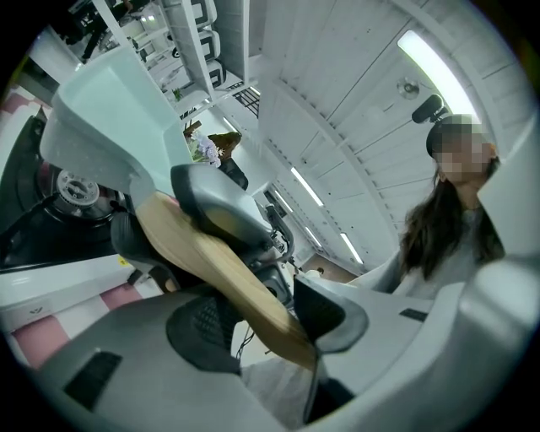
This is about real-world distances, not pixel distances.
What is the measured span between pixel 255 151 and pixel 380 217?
432.0 cm

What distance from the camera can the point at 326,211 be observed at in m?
3.960

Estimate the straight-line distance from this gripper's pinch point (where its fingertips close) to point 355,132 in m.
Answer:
2.308

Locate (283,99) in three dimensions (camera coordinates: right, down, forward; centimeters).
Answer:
(29.1, -236.9, 206.5)

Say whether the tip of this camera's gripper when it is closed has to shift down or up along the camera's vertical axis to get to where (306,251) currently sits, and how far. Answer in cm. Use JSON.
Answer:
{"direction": "down", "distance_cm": 127.1}

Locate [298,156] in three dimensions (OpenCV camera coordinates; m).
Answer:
(0.771, -1.606, 3.219)

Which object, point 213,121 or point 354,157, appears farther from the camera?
point 213,121

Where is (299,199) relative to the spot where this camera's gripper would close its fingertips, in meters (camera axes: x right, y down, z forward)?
(1.115, -0.663, 4.526)

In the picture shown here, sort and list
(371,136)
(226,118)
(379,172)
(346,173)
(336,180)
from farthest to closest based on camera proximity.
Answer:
(226,118), (336,180), (346,173), (379,172), (371,136)

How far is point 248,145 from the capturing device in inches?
172.47

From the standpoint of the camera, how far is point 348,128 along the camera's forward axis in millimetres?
1549

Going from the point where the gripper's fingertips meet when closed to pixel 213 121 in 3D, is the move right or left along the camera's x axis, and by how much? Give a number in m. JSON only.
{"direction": "left", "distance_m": 2.083}

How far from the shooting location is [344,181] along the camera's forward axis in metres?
2.457

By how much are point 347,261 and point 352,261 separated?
0.189 meters

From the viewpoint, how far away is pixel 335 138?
1.759 m

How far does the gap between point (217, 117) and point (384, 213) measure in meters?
5.836

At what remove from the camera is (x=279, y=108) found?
235.1 cm

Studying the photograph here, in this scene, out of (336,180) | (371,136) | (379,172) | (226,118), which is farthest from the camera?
(226,118)

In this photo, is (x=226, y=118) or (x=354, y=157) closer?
(x=354, y=157)

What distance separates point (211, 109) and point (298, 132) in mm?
3868

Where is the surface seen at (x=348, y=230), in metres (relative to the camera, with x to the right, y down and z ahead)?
(2.421, 0.454, 3.528)

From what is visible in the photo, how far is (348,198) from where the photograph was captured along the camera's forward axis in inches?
105.32

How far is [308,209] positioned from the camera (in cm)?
452.2

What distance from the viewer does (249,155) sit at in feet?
14.422

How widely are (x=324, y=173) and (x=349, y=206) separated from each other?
3.344 feet

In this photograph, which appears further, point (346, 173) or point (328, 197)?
point (328, 197)

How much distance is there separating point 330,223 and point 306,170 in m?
1.880
